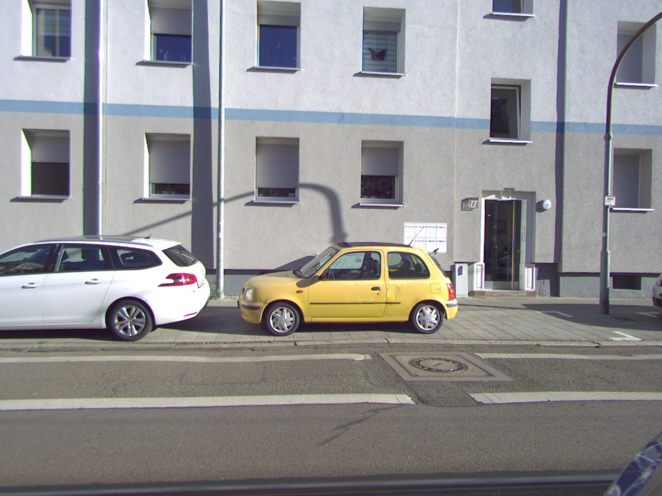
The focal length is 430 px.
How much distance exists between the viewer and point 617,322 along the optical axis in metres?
8.21

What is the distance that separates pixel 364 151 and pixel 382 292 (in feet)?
15.6

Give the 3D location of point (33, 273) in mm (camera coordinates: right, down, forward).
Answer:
(-4336, 353, 5994)

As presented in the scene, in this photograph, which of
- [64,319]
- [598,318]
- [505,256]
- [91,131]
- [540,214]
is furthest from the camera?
[505,256]

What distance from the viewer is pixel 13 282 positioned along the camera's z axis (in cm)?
593

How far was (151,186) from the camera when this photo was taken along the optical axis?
10005 mm

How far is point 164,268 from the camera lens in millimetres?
6332

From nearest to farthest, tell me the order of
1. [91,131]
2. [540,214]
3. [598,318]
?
[598,318] → [91,131] → [540,214]

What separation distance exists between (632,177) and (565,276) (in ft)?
10.4

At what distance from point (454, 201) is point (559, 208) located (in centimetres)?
272

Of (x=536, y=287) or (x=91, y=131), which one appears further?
(x=536, y=287)

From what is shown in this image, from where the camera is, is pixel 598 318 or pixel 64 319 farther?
pixel 598 318

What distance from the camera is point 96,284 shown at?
607 cm

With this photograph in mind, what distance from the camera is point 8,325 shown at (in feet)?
19.5

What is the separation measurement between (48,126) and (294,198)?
5754 millimetres

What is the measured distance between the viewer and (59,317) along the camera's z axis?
603cm

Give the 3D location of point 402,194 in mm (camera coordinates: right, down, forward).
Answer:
(1717, -1259, 10553)

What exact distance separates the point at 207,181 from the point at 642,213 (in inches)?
424

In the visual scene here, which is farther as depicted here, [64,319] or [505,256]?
[505,256]

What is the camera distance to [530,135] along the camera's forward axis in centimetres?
1094

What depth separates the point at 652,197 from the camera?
11385mm

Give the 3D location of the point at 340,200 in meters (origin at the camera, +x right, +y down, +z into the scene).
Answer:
(0.21, -1.09, 10.20)

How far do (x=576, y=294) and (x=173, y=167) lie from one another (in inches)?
407
